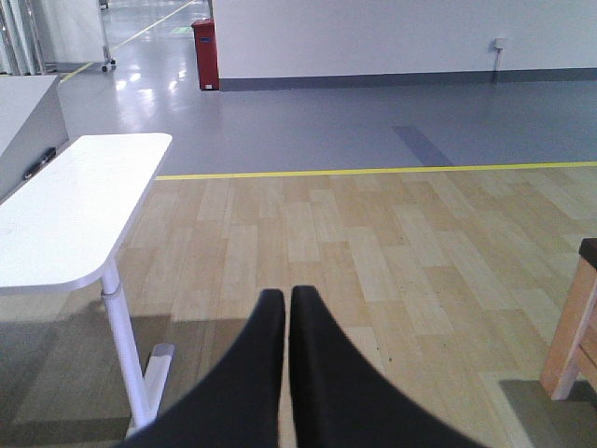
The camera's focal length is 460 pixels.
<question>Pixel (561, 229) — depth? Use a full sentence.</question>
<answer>Pixel (561, 229) lies at roughly 1.95 m from the camera.</answer>
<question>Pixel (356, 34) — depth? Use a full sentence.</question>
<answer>Pixel (356, 34) lies at roughly 3.85 m from the camera.</answer>
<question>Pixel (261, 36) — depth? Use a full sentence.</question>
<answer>Pixel (261, 36) lies at roughly 3.81 m from the camera.</answer>
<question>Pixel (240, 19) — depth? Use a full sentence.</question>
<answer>Pixel (240, 19) lies at roughly 3.72 m from the camera.</answer>
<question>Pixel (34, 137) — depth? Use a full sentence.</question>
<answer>Pixel (34, 137) lies at roughly 0.93 m from the camera.</answer>
